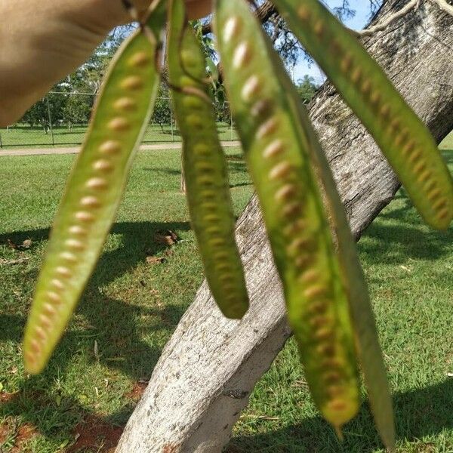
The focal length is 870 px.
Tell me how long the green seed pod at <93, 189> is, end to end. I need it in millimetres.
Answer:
About 151 mm.
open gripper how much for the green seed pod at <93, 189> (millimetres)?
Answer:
I'd say 21 mm.
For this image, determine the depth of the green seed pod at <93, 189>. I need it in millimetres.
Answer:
It's 337 mm away.
